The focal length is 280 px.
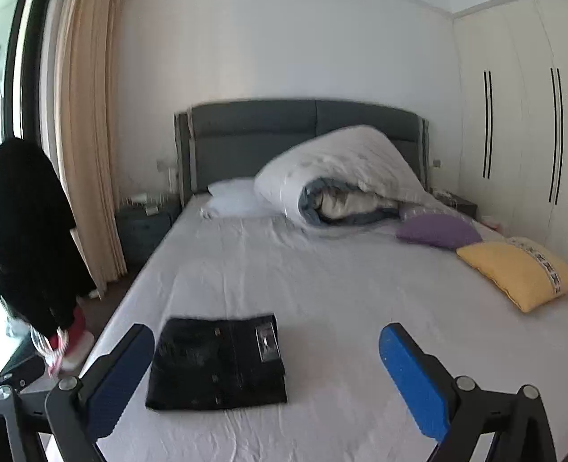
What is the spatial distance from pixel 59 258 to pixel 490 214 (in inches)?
123.12

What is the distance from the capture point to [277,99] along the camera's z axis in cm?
198.3

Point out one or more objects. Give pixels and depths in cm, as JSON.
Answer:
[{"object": "bed", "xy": [310, 284], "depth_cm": 79.4}, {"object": "folded black pants", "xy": [216, 365], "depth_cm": 44.0}]

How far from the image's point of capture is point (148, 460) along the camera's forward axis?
26.5 cm

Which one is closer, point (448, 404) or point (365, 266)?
point (448, 404)

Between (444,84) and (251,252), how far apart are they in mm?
2484

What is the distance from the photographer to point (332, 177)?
1137mm

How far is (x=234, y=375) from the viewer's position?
424 millimetres

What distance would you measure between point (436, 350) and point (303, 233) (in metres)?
0.776

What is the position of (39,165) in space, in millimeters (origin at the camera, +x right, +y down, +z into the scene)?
(-1040, -305, 803)

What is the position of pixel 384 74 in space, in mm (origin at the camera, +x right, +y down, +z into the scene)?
(894, -1367, 2005)

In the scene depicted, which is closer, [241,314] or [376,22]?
[241,314]

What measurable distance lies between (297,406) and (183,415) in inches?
7.77

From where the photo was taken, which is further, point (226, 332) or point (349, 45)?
point (349, 45)

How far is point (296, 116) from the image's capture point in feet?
6.466

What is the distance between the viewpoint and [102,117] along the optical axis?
1.565m

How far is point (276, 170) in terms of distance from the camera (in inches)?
50.67

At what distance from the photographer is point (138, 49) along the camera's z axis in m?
1.666
